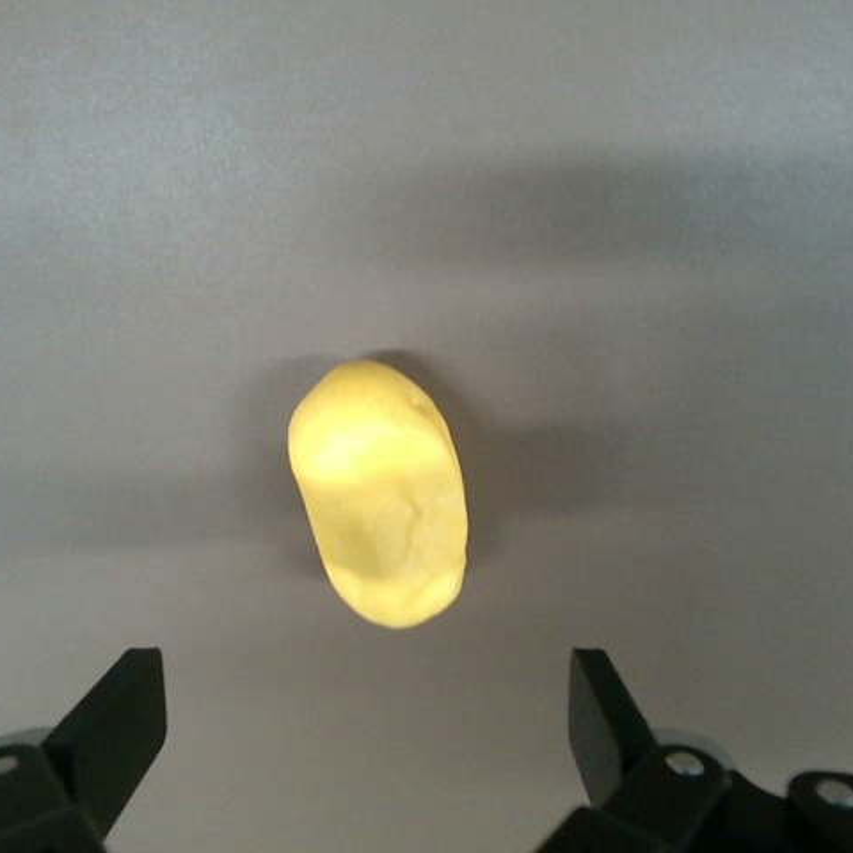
Operator: How far in the gripper's pointing direction does the yellow potato lie beyond the fingertips? Give it in cm.
Robot: Approximately 5.0 centimetres.
